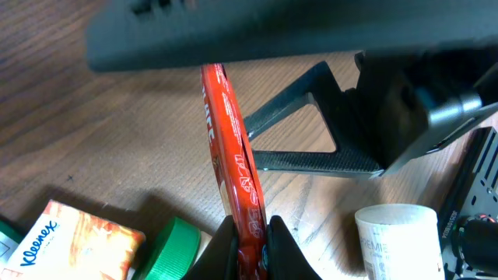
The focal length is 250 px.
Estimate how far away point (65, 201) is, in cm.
20.4
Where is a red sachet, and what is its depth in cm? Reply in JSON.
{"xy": [232, 155], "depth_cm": 8.8}
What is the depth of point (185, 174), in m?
0.242
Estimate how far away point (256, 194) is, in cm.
8.7
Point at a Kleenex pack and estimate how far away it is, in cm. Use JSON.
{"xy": [70, 241], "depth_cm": 17.4}
